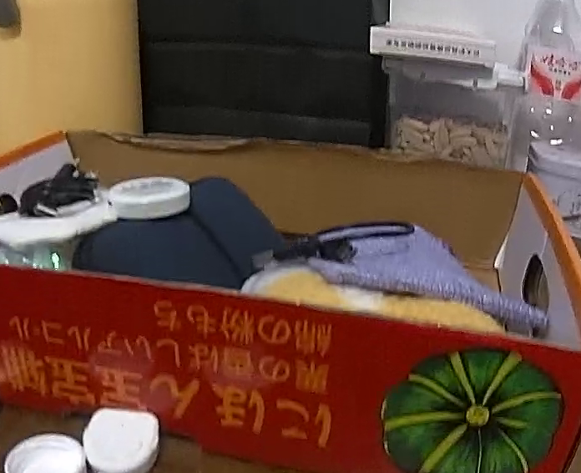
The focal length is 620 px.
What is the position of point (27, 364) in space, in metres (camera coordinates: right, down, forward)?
(-0.102, 0.047, 0.223)

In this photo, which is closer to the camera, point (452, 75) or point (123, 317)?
point (123, 317)

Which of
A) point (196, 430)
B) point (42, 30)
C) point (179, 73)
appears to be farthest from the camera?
point (179, 73)

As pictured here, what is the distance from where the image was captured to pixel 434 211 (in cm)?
39.4

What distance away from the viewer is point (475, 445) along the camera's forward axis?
188 mm

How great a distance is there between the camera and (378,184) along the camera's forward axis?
1.301 feet

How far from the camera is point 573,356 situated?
17.0 cm

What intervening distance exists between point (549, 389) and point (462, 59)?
33.6 cm

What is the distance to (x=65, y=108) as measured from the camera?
455mm

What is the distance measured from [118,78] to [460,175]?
0.28 m

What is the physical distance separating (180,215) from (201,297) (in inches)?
4.34

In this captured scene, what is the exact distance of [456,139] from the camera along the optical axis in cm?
49.7

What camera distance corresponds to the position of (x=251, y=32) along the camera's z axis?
1.766 feet

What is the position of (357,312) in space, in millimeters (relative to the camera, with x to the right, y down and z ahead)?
(20, 22, 182)

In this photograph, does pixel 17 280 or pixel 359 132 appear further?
pixel 359 132

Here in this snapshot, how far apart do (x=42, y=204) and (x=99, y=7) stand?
232mm

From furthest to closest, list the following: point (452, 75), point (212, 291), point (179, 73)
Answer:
point (179, 73) → point (452, 75) → point (212, 291)

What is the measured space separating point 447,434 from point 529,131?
0.43 metres

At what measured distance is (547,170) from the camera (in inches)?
18.95

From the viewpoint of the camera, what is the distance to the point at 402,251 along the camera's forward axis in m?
0.27

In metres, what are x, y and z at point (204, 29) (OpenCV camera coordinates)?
(-0.075, -0.194, 0.552)

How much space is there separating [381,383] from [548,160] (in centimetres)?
36.2

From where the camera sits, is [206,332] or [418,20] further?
[418,20]
